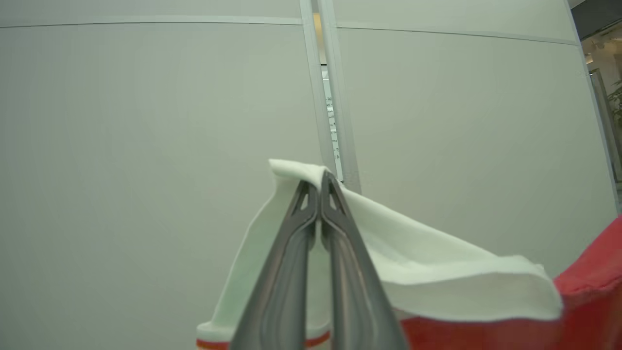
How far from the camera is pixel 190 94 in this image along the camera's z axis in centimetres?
46.5

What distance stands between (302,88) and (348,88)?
112 mm

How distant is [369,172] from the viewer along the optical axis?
21.54 inches

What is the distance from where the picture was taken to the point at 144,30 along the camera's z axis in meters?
0.458

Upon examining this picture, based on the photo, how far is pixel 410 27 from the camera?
62.7cm

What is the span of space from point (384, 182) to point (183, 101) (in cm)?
46.8

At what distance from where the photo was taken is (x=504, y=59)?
690 millimetres

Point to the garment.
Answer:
[437, 271]

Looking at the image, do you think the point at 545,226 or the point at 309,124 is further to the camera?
the point at 545,226

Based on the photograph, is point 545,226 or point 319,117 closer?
point 319,117

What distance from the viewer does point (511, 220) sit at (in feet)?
2.053

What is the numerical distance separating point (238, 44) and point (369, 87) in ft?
1.031

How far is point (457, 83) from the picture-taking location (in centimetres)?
63.7

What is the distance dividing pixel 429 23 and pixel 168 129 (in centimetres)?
71.5

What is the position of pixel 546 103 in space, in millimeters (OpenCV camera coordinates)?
(737, -196, 707)

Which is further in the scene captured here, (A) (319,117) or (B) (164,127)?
(A) (319,117)

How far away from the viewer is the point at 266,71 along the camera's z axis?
0.511 meters

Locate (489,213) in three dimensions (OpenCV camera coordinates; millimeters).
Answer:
(471, 125, 612)
